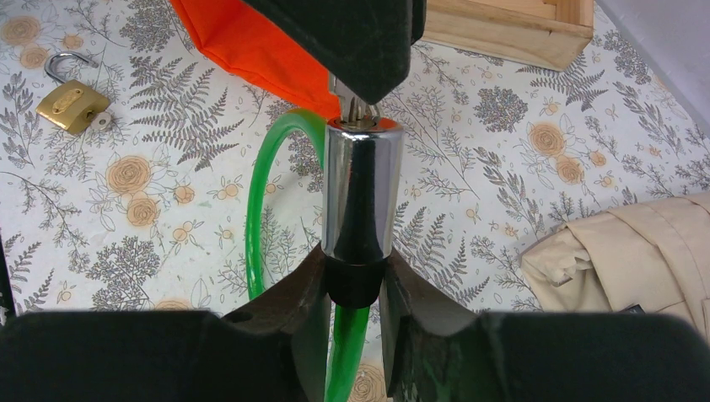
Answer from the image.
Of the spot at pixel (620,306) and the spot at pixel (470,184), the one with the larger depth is the spot at pixel (470,184).
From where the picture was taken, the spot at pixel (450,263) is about 0.340 meters away.
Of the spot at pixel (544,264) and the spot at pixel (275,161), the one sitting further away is the spot at pixel (275,161).
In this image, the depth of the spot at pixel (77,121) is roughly 0.345 meters.
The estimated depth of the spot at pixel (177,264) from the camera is 0.322 meters.
